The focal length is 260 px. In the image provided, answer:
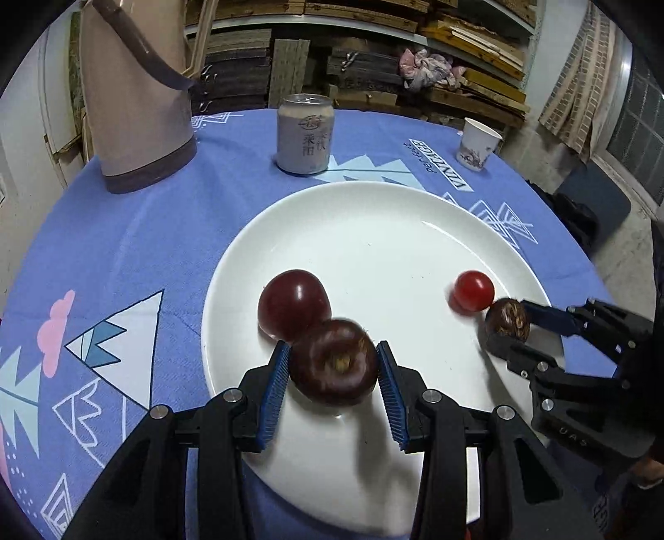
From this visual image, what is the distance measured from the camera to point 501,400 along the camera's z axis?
13.7cm

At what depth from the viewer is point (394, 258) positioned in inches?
7.96

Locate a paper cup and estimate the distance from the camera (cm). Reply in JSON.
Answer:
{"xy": [477, 146], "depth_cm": 33.7}

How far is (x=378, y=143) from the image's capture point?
14.48 inches

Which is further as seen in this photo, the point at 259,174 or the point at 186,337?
the point at 259,174

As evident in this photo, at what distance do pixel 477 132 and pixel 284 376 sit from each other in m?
0.447

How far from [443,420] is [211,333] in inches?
4.29

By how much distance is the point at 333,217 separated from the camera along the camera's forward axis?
0.669 feet

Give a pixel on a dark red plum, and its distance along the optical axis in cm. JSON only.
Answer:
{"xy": [293, 310], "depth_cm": 12.5}

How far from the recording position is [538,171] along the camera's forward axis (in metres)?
1.077

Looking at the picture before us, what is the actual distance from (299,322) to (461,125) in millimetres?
1492

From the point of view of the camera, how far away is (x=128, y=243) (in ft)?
0.617

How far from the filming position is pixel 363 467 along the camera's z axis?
0.109 metres

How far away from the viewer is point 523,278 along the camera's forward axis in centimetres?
18.2

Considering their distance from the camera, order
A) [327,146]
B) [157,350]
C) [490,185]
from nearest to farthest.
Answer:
1. [157,350]
2. [327,146]
3. [490,185]

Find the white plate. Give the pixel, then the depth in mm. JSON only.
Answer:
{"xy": [374, 233], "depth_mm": 212}

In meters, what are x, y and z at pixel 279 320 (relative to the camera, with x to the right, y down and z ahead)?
(-0.027, 0.019, 0.126)

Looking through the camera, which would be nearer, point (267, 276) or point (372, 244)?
point (267, 276)

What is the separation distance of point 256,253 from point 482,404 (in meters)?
0.184

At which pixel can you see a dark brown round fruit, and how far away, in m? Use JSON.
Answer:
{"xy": [332, 370], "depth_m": 0.104}

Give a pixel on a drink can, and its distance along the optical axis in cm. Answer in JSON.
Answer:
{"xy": [306, 139], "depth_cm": 24.0}

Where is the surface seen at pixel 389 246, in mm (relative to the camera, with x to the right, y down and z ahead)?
(47, -31, 209)

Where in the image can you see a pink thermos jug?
(137, 104)
